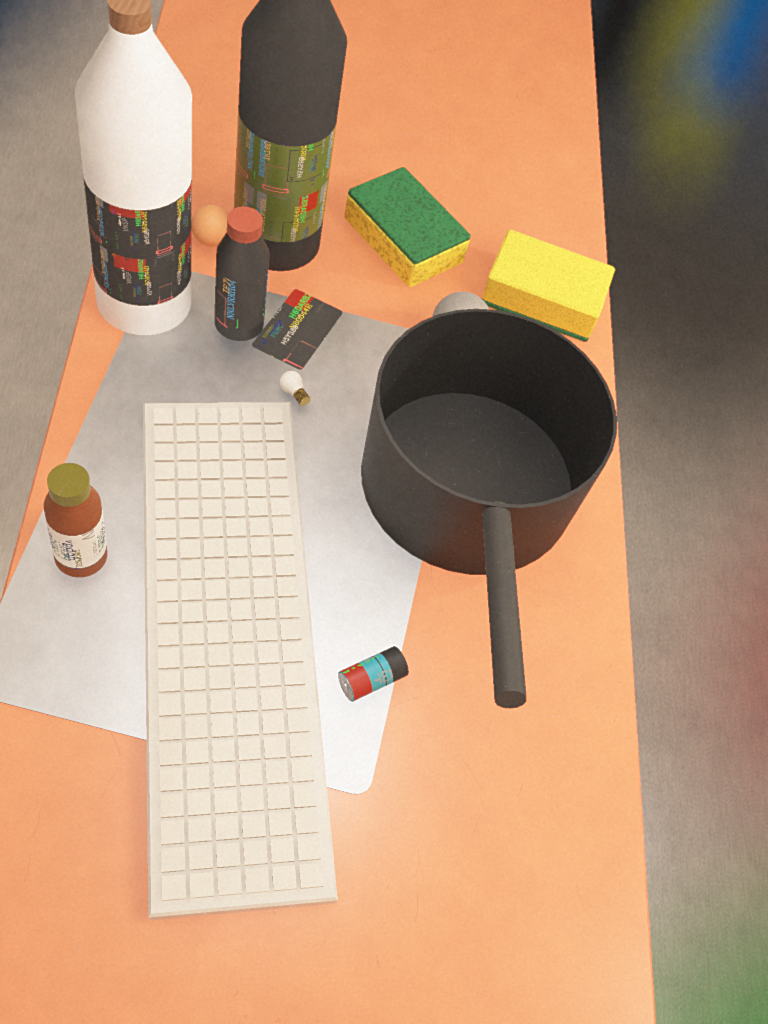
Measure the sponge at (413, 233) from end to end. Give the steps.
Physical span ≈ 12.2 cm
Edges: (364, 182), (447, 269)
Span in pixels = √((447 − 364)² + (269 − 182)²) = 120 px
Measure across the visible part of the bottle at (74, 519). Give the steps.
Physical span ≈ 4.1 cm
Edges: (47, 524), (102, 515)
Span in pixels = √((102 − 47)² + (524 − 515)²) = 56 px
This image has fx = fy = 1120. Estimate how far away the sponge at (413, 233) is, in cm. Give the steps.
Distance = focal length × physical span / span in pixels = 1120 × 12.2 / 120 = 113.9 cm
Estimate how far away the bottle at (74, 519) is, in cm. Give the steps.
Distance = focal length × physical span / span in pixels = 1120 × 4.1 / 56 = 82.0 cm
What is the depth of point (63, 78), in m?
2.244
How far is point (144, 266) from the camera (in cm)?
95.8
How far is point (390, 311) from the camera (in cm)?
109.5
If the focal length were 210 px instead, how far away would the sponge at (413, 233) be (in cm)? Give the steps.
Distance = focal length × physical span / span in pixels = 210 × 12.2 / 120 = 21.4 cm
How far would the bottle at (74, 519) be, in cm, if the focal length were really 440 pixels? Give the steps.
Distance = focal length × physical span / span in pixels = 440 × 4.1 / 56 = 32.2 cm
